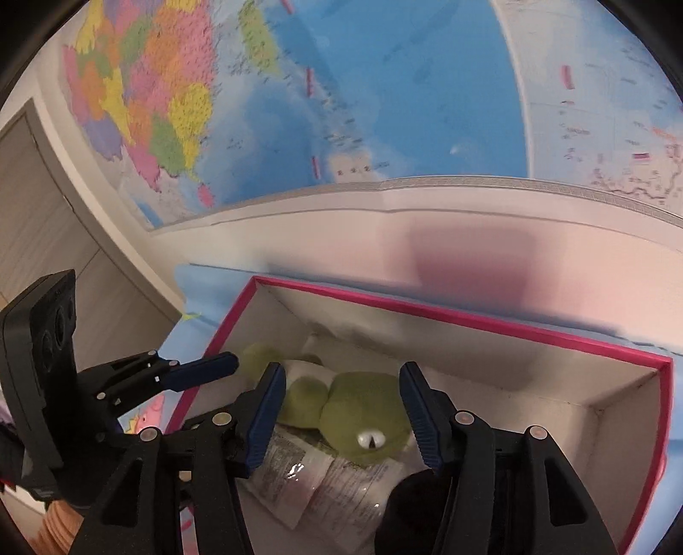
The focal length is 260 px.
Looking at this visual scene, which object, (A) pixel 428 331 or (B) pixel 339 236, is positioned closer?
(A) pixel 428 331

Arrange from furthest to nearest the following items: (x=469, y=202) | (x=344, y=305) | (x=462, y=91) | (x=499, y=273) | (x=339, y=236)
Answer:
(x=339, y=236), (x=344, y=305), (x=499, y=273), (x=469, y=202), (x=462, y=91)

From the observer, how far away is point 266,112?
11.9 cm

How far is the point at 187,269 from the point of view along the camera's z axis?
447 millimetres

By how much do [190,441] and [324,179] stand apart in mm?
147

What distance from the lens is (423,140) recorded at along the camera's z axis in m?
0.097

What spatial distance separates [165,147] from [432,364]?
317mm

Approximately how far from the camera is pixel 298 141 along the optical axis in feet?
0.424

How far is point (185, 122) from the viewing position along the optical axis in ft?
0.492

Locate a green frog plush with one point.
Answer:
(363, 410)

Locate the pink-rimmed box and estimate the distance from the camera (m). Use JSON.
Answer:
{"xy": [469, 318], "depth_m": 0.110}

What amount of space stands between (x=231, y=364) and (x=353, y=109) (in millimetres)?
173

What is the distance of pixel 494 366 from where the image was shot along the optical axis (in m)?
0.129

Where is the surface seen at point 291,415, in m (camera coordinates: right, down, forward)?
(-0.034, 0.076, 0.156)

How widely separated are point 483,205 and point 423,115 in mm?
50

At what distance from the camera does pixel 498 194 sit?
0.319 ft

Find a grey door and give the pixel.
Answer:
(43, 213)

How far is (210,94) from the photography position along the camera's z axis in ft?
0.389

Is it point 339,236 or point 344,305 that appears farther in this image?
point 339,236

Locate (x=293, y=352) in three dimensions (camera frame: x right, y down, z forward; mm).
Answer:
(-48, 52, 245)
